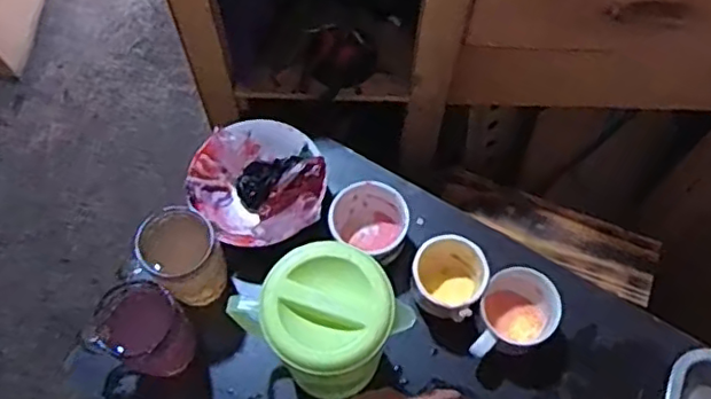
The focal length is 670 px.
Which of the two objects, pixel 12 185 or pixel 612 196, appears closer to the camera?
pixel 612 196

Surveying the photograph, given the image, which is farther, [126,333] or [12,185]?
[12,185]

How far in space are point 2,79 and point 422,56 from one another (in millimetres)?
1316

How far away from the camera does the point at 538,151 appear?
1.028 meters

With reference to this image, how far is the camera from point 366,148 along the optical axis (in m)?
1.092

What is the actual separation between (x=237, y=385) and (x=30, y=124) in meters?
1.254

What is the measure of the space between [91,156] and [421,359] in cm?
120.2

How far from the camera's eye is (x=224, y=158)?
0.782m

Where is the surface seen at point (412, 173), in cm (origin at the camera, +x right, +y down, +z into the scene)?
(8.9, -4.0, 104.9)

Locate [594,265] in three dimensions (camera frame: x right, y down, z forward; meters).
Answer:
(0.309, 0.085, 0.864)

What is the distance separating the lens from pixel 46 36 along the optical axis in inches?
67.76

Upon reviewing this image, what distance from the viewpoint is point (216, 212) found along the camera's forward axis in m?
0.773

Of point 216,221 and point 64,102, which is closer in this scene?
point 216,221

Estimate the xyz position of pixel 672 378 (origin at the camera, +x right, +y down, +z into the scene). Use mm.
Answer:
(321, 182, 678)

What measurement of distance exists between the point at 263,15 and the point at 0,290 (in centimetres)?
110.2

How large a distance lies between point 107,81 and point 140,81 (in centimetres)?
8.5

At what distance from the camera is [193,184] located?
2.503ft

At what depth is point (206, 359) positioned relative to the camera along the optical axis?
74.4 cm

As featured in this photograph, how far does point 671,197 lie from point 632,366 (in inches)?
17.61

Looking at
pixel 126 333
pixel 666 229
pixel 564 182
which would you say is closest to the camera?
pixel 126 333

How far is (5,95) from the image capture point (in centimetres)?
169.9

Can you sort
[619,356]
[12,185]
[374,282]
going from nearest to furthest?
[374,282] → [619,356] → [12,185]

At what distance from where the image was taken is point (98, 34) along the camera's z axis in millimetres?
1738
